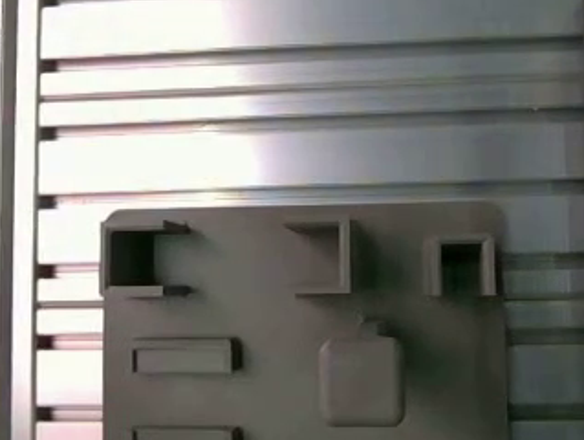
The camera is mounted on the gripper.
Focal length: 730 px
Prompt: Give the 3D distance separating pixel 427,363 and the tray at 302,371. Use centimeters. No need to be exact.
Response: 7 cm

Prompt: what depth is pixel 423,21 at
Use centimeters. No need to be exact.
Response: 40 cm

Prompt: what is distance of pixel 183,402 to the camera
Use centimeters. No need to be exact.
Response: 39 cm

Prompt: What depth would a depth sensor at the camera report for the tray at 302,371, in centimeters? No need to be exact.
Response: 39 cm

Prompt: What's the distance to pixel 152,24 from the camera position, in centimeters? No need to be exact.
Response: 42 cm

